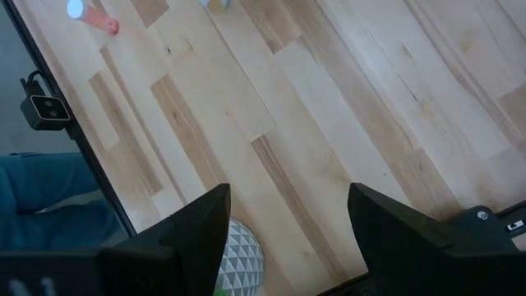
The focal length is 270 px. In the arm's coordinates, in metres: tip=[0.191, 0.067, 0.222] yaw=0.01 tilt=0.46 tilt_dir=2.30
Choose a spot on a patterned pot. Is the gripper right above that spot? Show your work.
Patterned pot: pixel (240, 276)
Going straight down, the gripper lands at: (333, 162)
Offset right in the picture: about -0.086 m
Offset up in the picture: about -0.117 m
Picture right, in the arm's axes = (cos(yaw), sin(yaw)) = (cos(0.01), sin(0.01)) = (1.000, 0.010)
Picture up, in the arm's axes = (-sin(yaw), cos(yaw)) = (-0.010, 1.000)
Move = offset right * picture right + offset up * picture up = -0.086 * (1.000, 0.010) + (-0.117) * (-0.010, 1.000) = (-0.085, -0.118) m
New position = tip + move = (0.191, 0.067) + (-0.085, -0.118) = (0.106, -0.051) m
Length of the move = sqrt((-0.085)^2 + (-0.118)^2) = 0.145 m
Lined up (within 0.02 m)? 0.145 >= 0.02, so no
